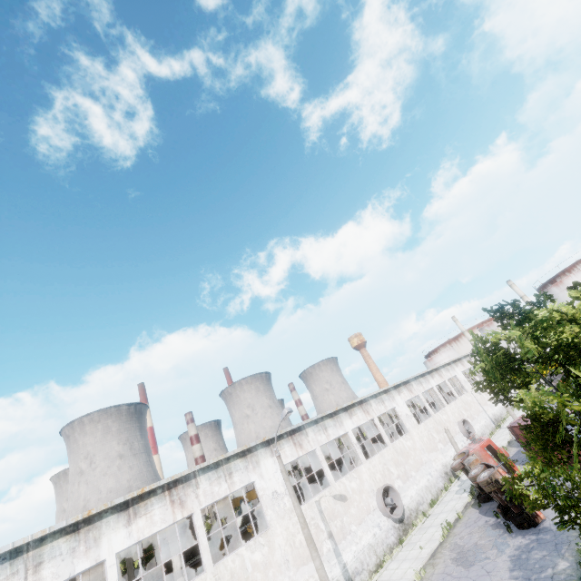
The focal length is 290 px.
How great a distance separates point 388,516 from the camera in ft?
71.7

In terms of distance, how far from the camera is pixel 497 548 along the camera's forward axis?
15188mm

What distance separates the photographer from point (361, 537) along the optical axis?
65.6 ft

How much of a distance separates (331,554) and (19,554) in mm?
16200

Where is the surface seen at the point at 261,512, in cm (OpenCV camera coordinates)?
(-337, 2615, 3422)

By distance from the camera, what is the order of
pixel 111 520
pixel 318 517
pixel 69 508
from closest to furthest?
pixel 111 520 < pixel 318 517 < pixel 69 508

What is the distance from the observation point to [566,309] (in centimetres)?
1833

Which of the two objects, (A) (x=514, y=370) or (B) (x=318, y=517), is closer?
(A) (x=514, y=370)

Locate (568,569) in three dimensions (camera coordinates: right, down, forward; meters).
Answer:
(11.23, 11.27, 11.73)

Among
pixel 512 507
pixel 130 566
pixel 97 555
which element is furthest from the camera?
pixel 130 566

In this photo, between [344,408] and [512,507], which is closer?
[512,507]

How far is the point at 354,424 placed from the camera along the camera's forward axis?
26062 millimetres

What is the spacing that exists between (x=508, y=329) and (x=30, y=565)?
66.1 ft

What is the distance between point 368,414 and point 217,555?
2131cm

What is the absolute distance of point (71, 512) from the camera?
76688 mm

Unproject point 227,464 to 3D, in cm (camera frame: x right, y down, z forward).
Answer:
(-397, 1095, 1830)

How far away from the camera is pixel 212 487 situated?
1708 centimetres

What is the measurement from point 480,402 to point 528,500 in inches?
1576

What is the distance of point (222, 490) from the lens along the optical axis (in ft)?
56.6

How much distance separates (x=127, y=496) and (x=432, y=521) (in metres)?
21.7

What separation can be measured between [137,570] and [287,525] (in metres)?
25.7

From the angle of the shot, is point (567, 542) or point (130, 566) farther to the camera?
point (130, 566)

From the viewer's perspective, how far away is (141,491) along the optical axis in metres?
14.9
